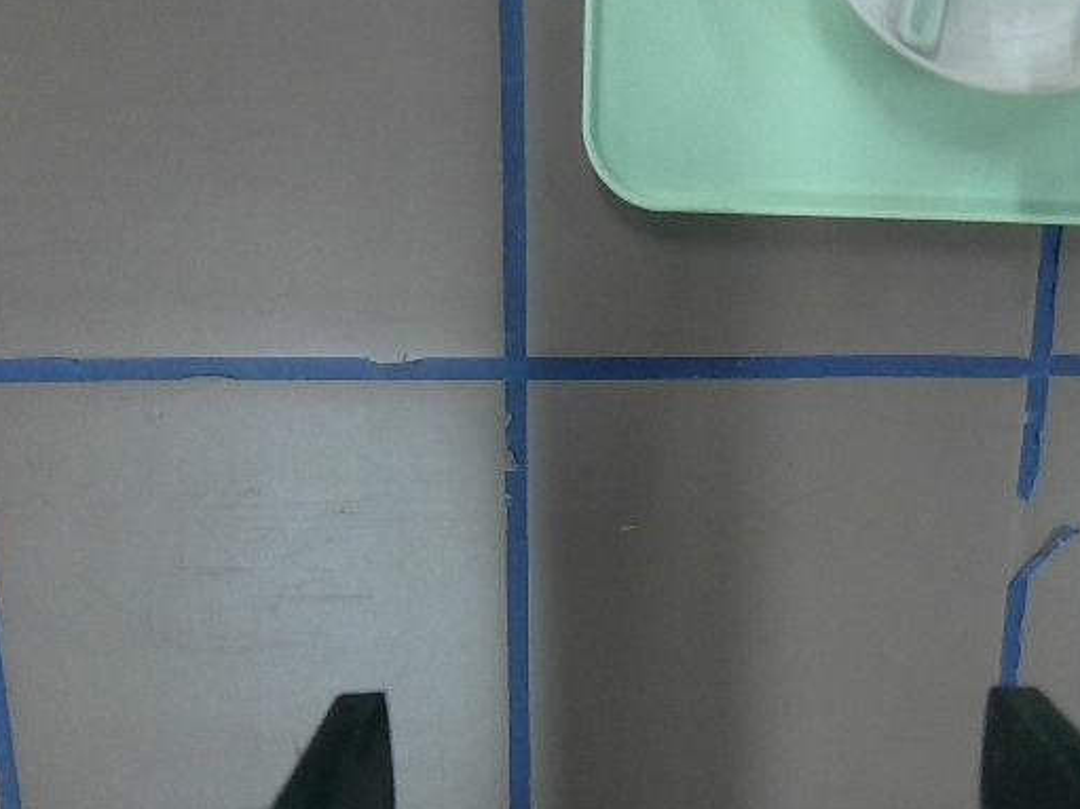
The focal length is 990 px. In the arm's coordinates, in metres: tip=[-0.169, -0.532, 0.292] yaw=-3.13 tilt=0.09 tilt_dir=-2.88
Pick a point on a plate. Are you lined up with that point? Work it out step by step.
Plate: pixel (988, 30)
Going straight down, the gripper lands at: (597, 446)
Gap right in the image: about 0.165 m
Gap up in the image: about 0.172 m
Image right, in the arm's axes = (cos(yaw), sin(yaw)) = (cos(-3.13), sin(-3.13)) = (-1.000, -0.012)
Image up, in the arm's axes = (-sin(yaw), cos(yaw)) = (0.012, -1.000)
Move = gap right * image right + gap up * image up = 0.165 * (-1.000, -0.012) + 0.172 * (0.012, -1.000) = (-0.163, -0.174) m
Goal = tip + move = (-0.169, -0.532) + (-0.163, -0.174) = (-0.332, -0.706) m
Length of the move = sqrt((-0.163)^2 + (-0.174)^2) = 0.238 m
Lined up (within 0.02 m)? 0.238 >= 0.02, so no
